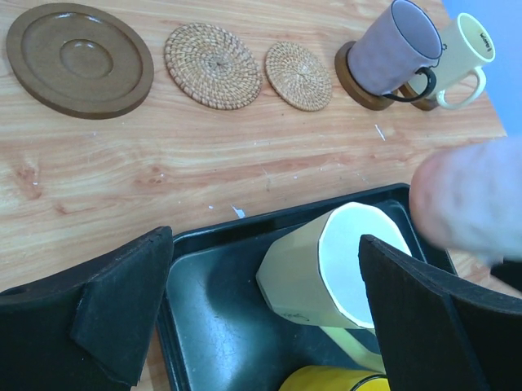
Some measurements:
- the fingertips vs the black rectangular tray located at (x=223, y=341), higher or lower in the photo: Higher.
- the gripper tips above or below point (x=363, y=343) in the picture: Above.
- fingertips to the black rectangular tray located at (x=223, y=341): 149 millimetres.
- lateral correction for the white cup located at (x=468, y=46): Right.
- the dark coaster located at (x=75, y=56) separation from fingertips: 246 millimetres.
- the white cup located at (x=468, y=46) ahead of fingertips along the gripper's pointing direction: 351 millimetres.
